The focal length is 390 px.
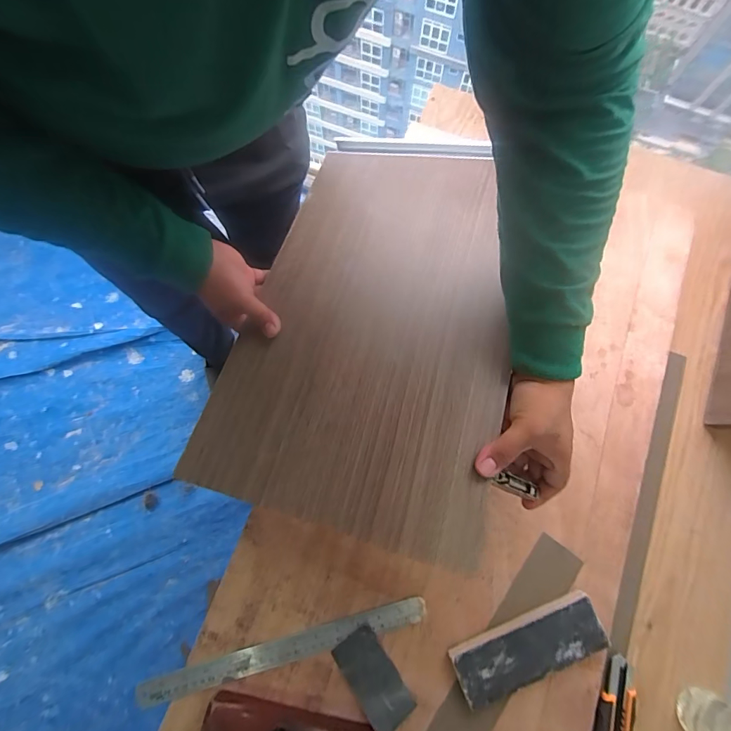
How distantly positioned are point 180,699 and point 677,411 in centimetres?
71.6

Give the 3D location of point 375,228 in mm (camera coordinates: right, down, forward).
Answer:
(14, -182, 523)

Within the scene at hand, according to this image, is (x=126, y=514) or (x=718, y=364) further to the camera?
(x=126, y=514)

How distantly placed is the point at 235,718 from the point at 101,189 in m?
0.555

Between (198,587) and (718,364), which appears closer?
(718,364)

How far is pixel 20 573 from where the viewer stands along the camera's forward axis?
1.070m

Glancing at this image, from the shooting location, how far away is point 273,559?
482mm

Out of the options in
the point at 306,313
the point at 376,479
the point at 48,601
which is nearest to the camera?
the point at 376,479

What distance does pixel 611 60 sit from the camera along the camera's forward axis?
0.260 metres

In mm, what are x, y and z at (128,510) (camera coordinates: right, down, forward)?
(-654, 401, 1086)

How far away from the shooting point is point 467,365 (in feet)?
1.355

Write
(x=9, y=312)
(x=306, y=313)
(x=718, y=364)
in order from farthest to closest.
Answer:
(x=9, y=312)
(x=718, y=364)
(x=306, y=313)

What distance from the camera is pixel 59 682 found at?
101.3cm

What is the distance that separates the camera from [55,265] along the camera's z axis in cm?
117.9

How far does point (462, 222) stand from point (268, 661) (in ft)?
1.896

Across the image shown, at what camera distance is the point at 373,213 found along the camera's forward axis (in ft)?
1.756

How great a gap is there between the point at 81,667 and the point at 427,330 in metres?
1.299

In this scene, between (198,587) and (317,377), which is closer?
(317,377)

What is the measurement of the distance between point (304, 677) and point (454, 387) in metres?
0.376

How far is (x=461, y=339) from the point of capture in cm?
42.7

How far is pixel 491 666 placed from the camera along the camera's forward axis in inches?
17.22

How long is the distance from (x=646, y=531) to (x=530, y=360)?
0.332 meters

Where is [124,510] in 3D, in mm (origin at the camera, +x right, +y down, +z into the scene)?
(-667, 402, 1088)
